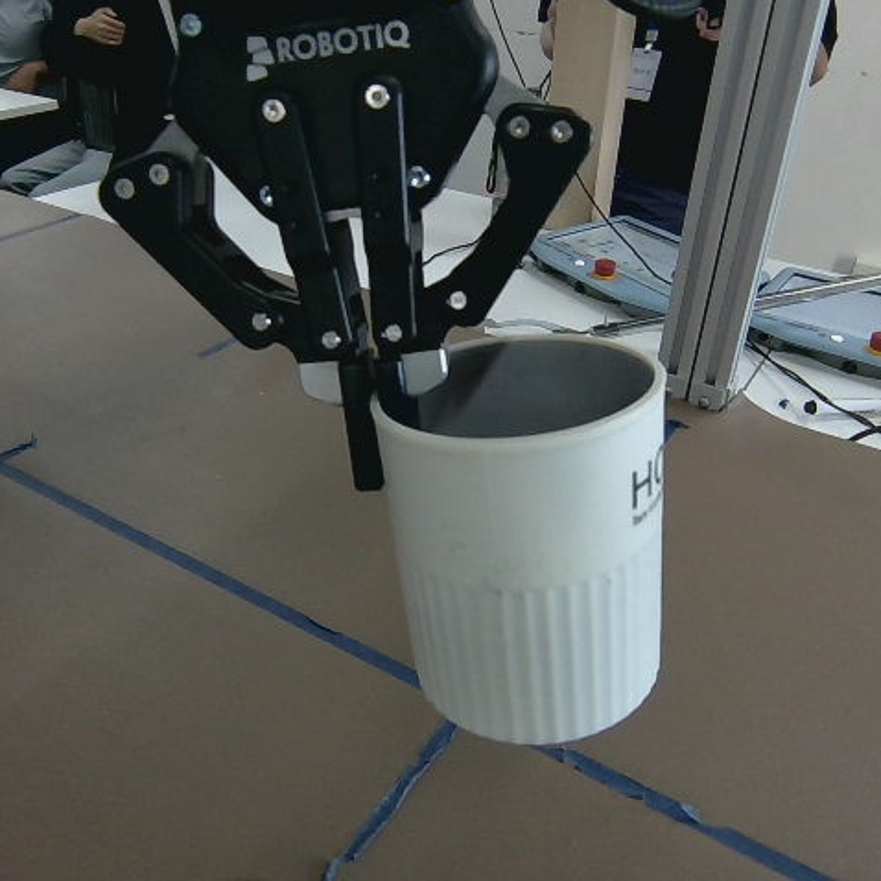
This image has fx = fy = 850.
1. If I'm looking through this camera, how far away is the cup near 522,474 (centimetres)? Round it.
23 cm
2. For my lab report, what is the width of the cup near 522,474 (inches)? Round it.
3 in
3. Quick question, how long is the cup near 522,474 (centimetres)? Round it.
13 cm
